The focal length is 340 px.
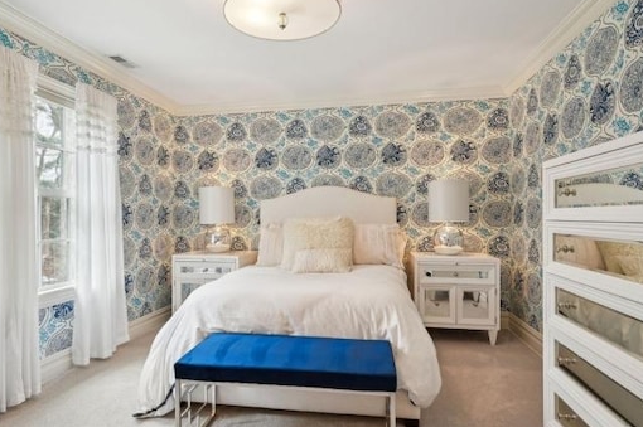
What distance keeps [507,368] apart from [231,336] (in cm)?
211

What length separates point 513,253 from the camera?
353 centimetres

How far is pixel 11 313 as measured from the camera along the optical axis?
198 cm

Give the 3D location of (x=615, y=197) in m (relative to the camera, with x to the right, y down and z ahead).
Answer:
(0.97, -0.05, 1.19)

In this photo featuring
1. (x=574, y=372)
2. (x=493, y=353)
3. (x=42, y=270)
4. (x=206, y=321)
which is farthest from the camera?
(x=493, y=353)

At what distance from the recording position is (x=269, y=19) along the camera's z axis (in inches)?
69.5

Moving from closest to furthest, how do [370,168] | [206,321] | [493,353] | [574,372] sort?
[574,372]
[206,321]
[493,353]
[370,168]

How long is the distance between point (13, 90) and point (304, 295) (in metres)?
2.20

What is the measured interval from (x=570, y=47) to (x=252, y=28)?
227 centimetres

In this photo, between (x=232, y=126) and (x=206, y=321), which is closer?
(x=206, y=321)

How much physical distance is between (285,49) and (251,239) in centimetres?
213

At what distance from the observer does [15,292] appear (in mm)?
2003

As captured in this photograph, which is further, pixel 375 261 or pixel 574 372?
pixel 375 261

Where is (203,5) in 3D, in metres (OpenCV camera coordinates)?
(-0.74, -1.30, 2.15)

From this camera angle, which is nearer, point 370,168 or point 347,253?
point 347,253

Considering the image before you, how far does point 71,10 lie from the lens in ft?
7.15

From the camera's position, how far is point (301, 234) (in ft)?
10.2

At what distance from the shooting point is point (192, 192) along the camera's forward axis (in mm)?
4124

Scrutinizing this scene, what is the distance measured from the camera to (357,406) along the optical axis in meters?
1.85

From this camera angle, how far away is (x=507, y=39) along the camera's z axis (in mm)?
2715

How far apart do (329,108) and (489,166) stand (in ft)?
5.94

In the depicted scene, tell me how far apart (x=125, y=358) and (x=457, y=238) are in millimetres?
3308

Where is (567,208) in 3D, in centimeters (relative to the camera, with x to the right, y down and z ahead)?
(99, -2, 143)
